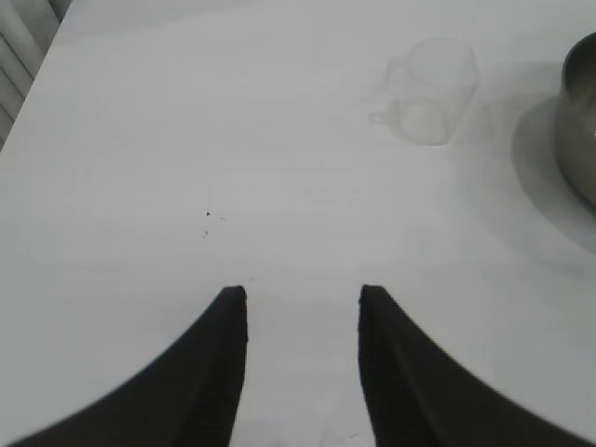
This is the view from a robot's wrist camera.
depth of the bowl near (579, 122)	38.7 centimeters
camera depth of pixel (564, 294)	39.4 centimeters
depth to pixel (342, 356)	37.3 centimeters
pixel (250, 264) range from camera	41.2 centimeters
